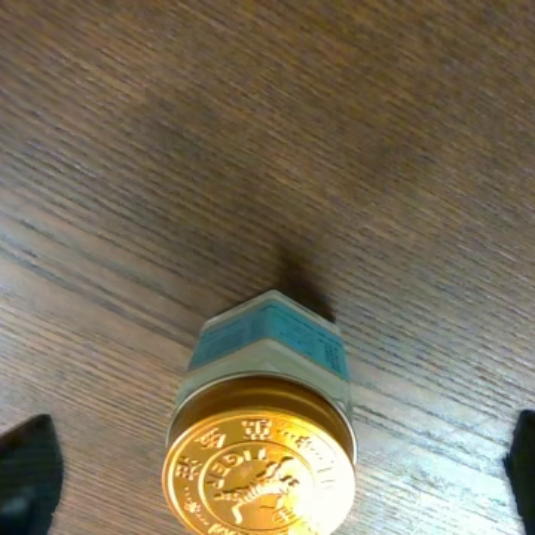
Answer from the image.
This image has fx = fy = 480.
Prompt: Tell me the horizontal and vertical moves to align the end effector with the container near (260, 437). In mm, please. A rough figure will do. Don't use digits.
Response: four millimetres to the left; four millimetres up

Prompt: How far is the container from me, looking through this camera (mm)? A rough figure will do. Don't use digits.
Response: ninety-one millimetres

